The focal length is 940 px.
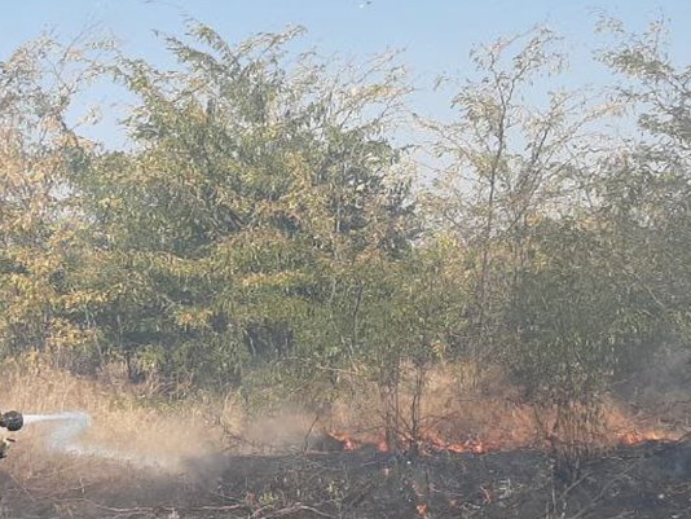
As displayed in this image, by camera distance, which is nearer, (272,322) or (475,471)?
(475,471)

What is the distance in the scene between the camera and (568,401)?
28.9 ft

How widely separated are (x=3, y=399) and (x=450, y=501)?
6812 mm

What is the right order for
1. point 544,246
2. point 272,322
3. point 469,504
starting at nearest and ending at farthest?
point 469,504, point 544,246, point 272,322

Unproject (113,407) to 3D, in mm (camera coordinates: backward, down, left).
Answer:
(-12245, 1932, 3038)

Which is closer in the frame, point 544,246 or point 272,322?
point 544,246

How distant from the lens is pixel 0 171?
540 inches

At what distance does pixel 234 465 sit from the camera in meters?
9.81

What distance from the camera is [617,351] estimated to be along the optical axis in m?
9.38

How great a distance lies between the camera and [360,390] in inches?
416

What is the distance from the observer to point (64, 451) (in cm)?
1018

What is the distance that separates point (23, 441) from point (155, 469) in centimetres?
151

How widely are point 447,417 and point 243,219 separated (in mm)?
5077

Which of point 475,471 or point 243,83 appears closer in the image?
point 475,471

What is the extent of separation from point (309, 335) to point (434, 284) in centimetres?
164

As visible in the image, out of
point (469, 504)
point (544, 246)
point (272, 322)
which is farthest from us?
point (272, 322)

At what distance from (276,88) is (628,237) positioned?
23.4 feet

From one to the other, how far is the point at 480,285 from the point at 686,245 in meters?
2.95

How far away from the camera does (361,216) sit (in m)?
14.5

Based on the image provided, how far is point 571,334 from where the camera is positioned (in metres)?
9.02

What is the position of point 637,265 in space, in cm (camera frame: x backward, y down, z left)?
(-931, 7, -288)

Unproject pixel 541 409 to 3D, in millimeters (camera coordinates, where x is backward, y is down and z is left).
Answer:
(-9141, 1470, -1919)

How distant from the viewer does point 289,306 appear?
12071 mm
